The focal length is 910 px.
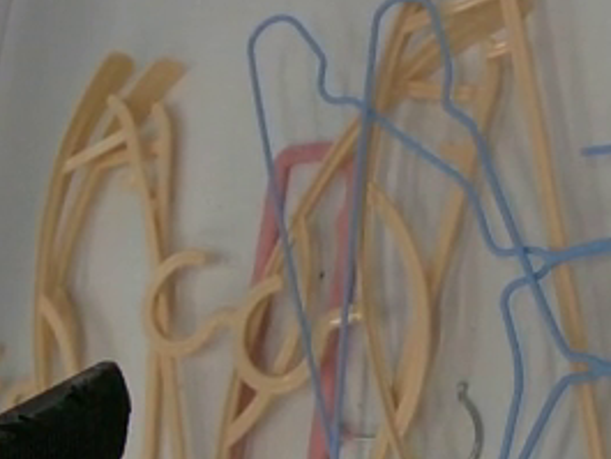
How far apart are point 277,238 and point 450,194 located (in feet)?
0.38

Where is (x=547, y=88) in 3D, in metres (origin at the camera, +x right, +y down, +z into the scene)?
(0.129, -0.075, 0.472)

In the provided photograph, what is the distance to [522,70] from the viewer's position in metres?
0.46

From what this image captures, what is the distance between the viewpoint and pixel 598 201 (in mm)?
436

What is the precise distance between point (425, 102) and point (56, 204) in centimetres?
28.5

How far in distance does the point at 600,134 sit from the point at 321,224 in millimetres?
171

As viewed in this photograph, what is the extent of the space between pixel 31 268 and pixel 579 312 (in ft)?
1.40

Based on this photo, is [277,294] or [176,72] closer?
[277,294]

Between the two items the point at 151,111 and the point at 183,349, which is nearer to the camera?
the point at 183,349

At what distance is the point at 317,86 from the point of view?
571 millimetres

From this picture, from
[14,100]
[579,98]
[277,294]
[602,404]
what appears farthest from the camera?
[14,100]

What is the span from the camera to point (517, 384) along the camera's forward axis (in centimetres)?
43.1

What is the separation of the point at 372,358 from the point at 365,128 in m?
0.13

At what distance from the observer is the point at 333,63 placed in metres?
0.57

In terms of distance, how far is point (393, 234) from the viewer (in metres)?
0.48

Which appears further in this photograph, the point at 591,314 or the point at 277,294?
the point at 277,294

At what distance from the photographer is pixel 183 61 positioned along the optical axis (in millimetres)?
654

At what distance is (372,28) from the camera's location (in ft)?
1.80

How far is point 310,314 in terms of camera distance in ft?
1.70

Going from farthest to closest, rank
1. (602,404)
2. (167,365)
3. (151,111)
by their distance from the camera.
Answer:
(151,111), (167,365), (602,404)

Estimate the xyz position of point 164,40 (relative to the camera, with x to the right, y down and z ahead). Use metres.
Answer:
(-0.099, -0.136, 0.673)

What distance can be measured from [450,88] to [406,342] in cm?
14.2

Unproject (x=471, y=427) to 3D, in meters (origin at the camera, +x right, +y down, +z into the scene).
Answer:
(0.083, 0.099, 0.443)
